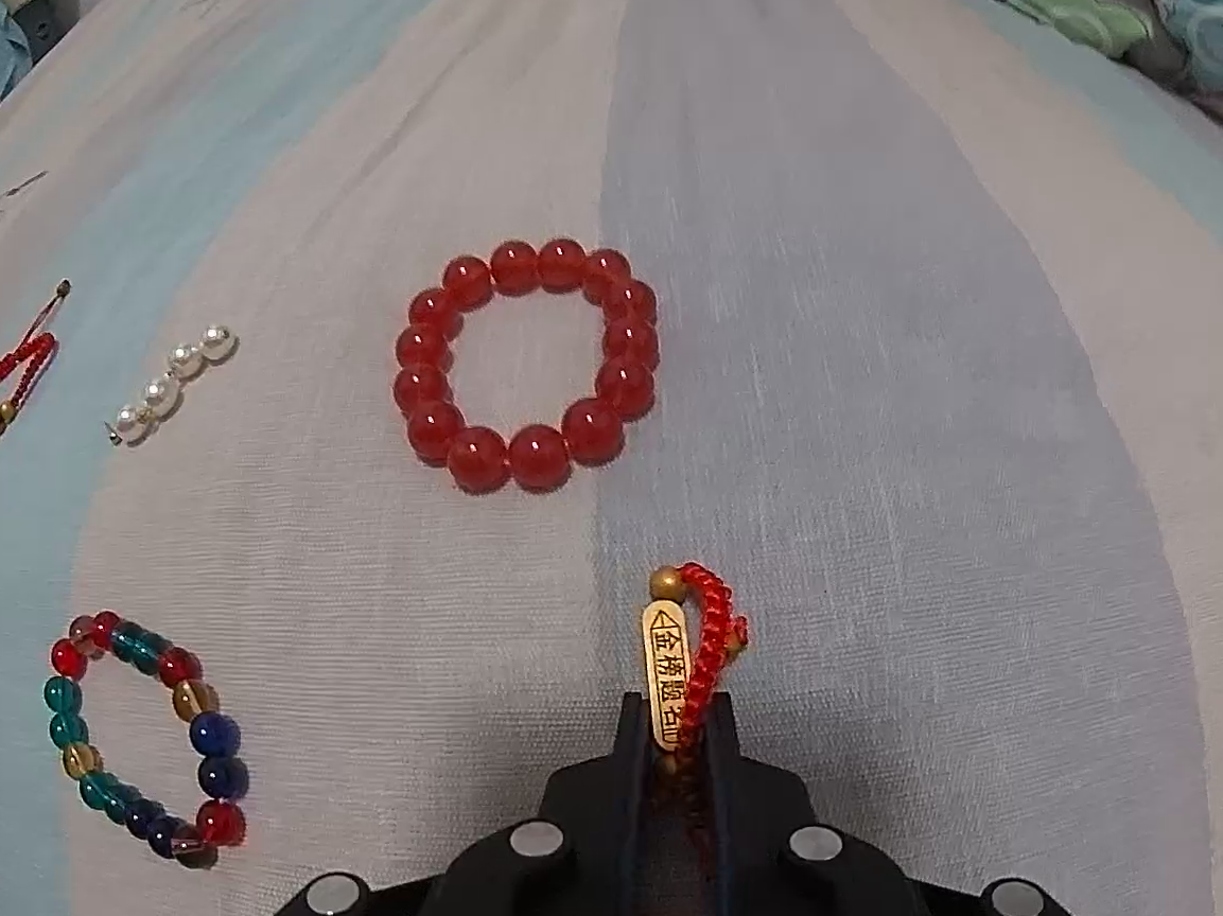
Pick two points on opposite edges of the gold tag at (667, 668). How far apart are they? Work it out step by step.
Actual size ≈ 2.8 cm
Edges: (663, 601), (674, 749)
Apparent size = √((674 − 663)² + (749 − 601)²) = 148 px
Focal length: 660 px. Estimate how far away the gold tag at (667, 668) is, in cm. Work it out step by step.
Distance from the camera = focal length × actual size / apparent size = 660 × 2.8 / 148 = 12.5 cm
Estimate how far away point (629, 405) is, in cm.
14.5
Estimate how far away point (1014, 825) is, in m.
0.11
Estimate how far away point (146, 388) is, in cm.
13.8
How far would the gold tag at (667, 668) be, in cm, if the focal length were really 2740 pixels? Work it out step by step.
Distance from the camera = focal length × actual size / apparent size = 2740 × 2.8 / 148 = 51.8 cm
